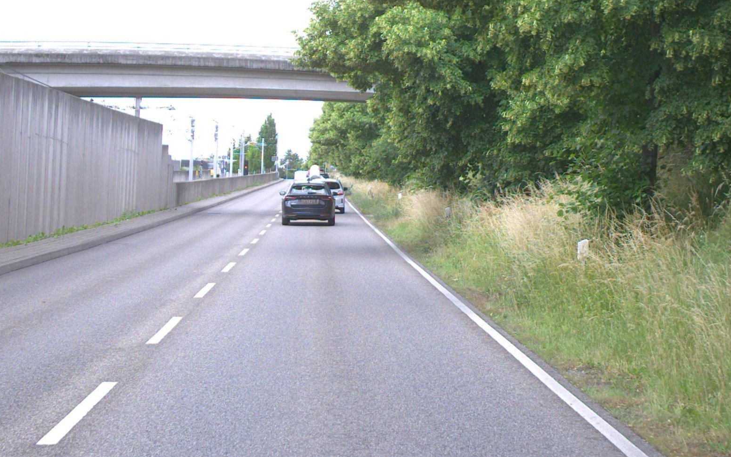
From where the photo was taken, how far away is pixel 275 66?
64555mm

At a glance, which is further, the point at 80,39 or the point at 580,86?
the point at 80,39

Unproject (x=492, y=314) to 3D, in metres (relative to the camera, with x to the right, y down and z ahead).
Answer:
(1.52, 1.02, 19.37)

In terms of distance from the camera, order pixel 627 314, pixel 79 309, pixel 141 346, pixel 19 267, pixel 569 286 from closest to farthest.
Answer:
pixel 141 346
pixel 627 314
pixel 569 286
pixel 79 309
pixel 19 267

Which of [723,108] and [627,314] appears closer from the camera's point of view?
[627,314]

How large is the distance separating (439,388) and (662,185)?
9278mm

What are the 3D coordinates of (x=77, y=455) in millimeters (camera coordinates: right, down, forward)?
(-1633, 1277, 9114)

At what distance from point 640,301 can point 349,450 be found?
24.2 ft

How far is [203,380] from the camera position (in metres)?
12.6

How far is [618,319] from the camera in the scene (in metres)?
16.2

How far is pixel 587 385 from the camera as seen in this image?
41.2 ft

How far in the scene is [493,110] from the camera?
3371cm

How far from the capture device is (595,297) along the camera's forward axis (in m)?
16.5

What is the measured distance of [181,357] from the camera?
1422 cm

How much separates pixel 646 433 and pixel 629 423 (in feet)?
1.34

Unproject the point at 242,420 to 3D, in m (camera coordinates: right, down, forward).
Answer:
(-0.81, 1.24, 10.49)

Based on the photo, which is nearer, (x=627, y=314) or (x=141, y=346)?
(x=141, y=346)

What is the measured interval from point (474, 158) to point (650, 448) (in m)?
27.9

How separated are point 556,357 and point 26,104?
62.5 feet

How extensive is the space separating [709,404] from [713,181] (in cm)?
1169

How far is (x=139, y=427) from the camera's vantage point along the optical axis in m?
10.3

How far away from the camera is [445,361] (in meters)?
14.3

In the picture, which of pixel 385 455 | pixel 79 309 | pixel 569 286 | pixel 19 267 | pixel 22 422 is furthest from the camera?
pixel 19 267
